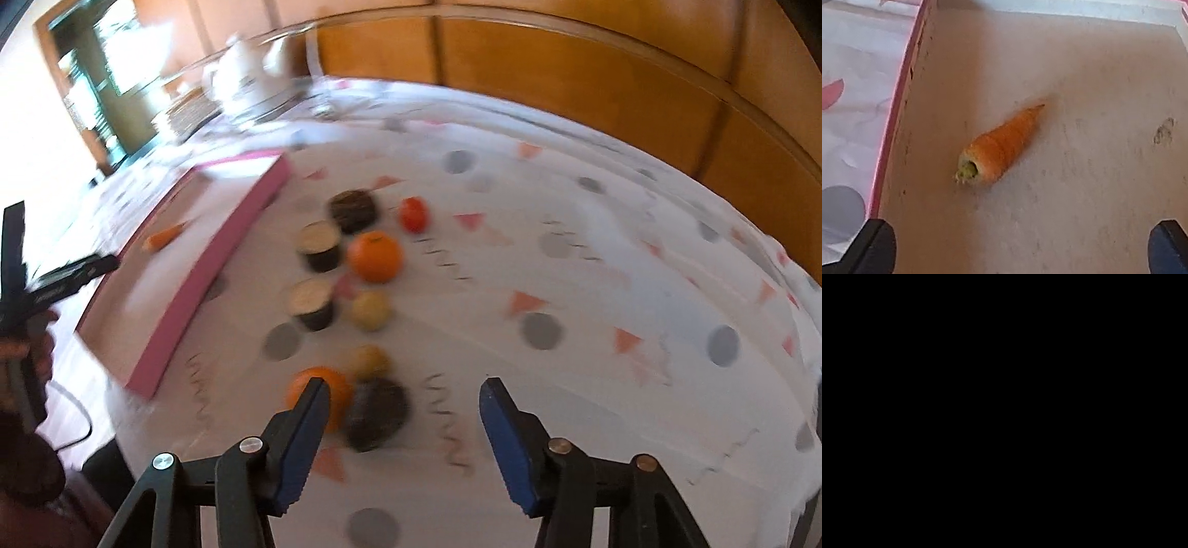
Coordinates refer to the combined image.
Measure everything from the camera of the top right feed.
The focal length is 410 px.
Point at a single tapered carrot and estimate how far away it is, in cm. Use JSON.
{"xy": [1000, 145], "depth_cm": 18.4}
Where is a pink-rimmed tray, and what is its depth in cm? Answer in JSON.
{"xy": [1113, 182], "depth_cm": 19.9}
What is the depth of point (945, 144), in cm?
20.4
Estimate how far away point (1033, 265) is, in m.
0.167
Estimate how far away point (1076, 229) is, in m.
0.180
